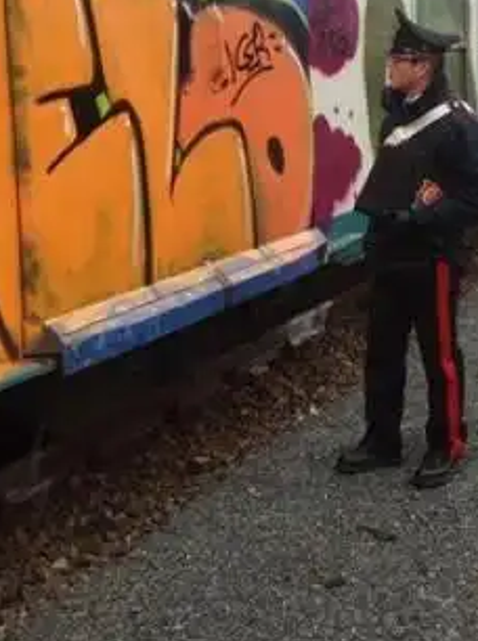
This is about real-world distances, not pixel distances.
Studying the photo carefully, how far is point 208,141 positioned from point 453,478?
157cm

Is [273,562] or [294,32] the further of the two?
[294,32]

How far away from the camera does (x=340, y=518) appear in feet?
14.0

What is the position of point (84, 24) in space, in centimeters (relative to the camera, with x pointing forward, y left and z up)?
(371, 48, 92)

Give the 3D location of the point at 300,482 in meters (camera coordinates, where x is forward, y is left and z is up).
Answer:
(4.61, -0.23, -0.60)

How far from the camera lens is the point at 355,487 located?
179 inches

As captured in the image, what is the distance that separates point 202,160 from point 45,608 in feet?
5.49

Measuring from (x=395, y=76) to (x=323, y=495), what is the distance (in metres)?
1.56

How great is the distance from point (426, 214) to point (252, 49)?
105 centimetres

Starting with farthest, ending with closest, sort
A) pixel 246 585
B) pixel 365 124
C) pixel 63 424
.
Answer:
pixel 365 124, pixel 63 424, pixel 246 585

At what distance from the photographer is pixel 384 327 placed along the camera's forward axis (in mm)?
4710

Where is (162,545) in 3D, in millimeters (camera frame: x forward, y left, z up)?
(4067, 248, -732)

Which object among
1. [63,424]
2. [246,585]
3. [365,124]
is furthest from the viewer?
[365,124]

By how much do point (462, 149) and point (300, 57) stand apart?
4.02ft

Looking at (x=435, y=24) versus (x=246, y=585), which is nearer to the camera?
(x=246, y=585)

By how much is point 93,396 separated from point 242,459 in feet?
2.10

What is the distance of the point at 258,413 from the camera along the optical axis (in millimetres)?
5442

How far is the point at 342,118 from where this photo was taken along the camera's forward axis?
5901 millimetres

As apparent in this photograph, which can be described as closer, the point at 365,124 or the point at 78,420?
the point at 78,420

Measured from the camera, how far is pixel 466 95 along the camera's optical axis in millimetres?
7789

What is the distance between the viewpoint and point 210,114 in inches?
176

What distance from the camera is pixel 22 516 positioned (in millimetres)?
4196

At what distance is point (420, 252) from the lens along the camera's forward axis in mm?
4529
